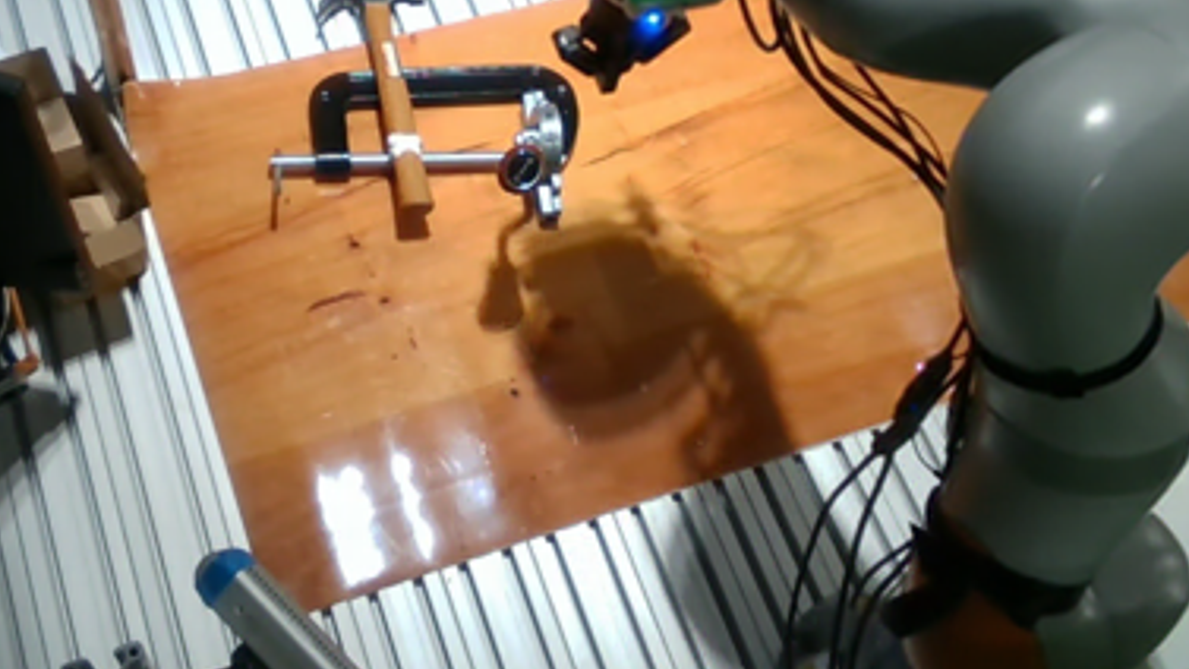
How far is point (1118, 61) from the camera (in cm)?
75.1
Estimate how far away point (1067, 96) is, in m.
0.741
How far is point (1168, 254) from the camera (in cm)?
74.9
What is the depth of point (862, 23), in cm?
85.3
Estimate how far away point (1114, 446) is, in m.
0.846
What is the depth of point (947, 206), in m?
0.790
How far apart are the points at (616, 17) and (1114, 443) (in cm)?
54.0
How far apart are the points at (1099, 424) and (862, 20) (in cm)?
27.4
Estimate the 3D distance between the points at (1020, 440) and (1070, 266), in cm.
17.6
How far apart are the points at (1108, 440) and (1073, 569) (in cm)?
10.4
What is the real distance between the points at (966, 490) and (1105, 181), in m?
0.287
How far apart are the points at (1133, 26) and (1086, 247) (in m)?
0.130
